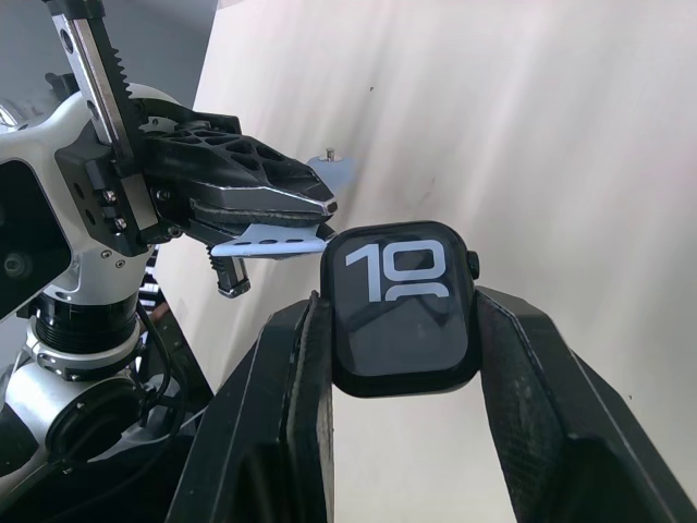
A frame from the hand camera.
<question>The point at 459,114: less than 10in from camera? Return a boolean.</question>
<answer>True</answer>
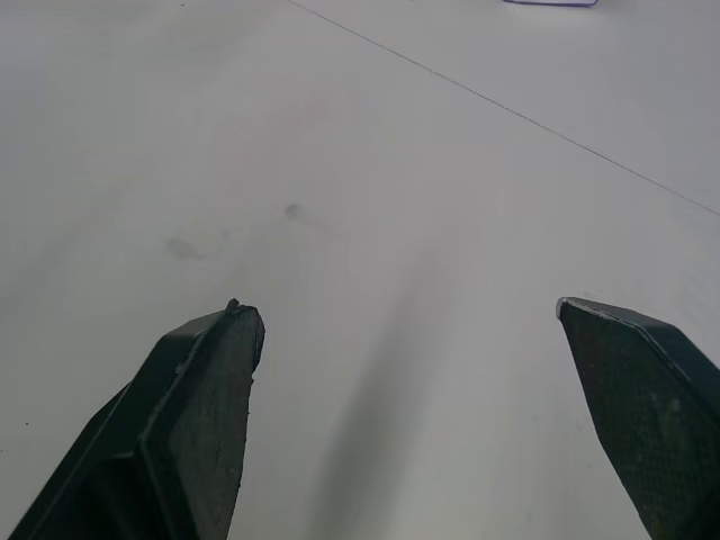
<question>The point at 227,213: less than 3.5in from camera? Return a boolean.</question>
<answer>False</answer>
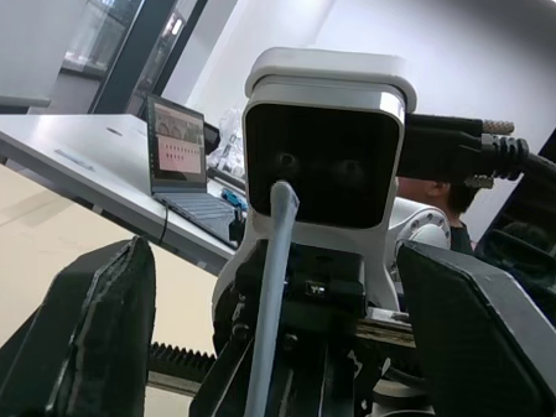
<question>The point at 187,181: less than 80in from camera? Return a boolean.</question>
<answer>True</answer>
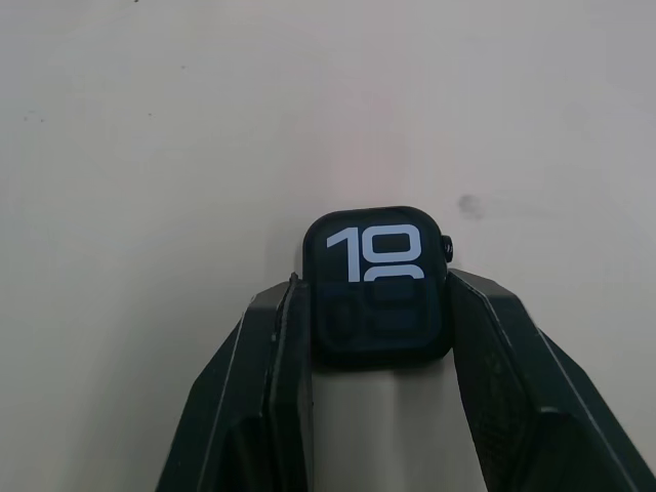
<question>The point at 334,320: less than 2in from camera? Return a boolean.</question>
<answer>False</answer>
